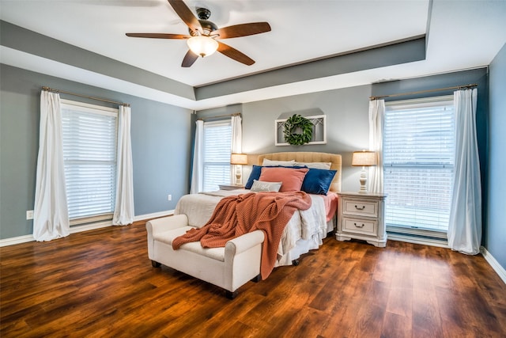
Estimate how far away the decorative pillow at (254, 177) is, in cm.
417.2
